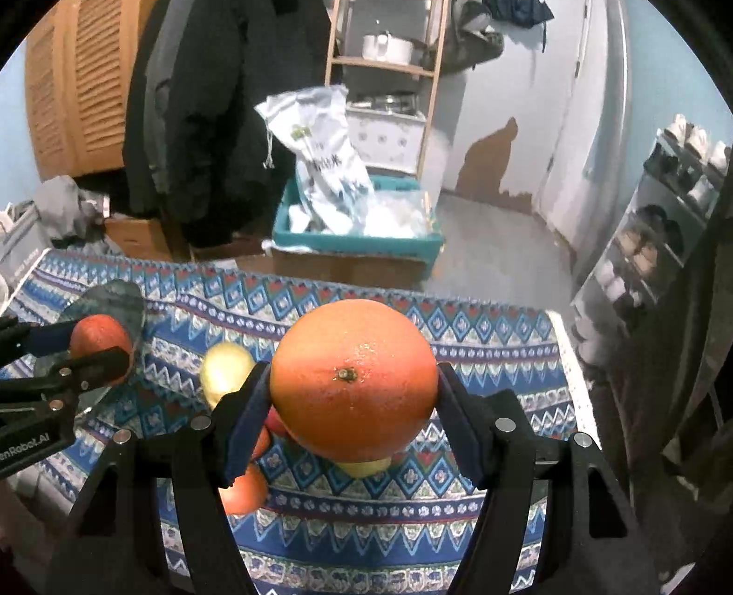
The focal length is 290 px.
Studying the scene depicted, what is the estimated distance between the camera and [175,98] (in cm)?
39.5

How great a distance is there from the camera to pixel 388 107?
0.72 m

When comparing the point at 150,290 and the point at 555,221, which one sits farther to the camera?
the point at 555,221

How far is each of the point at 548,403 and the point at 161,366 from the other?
493 millimetres

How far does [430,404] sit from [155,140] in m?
0.75

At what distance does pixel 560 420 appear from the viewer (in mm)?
292

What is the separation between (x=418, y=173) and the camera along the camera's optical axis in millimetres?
757

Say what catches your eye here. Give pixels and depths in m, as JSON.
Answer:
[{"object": "grapefruit", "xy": [354, 384], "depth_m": 0.086}]

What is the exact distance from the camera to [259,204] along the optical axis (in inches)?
26.75

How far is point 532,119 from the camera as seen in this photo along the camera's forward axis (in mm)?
1214

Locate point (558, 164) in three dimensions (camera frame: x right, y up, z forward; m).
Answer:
(1.190, 0.808, 1.339)

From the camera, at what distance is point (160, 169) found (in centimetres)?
51.5

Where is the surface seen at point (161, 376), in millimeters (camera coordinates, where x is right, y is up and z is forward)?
(-236, -93, 263)

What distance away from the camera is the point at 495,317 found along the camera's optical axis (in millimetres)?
402

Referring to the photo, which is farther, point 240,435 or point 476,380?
point 476,380

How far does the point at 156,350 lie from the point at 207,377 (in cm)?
11.2

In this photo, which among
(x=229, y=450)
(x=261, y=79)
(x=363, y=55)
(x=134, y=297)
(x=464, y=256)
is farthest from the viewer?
(x=464, y=256)

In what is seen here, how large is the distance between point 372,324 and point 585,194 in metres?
1.76
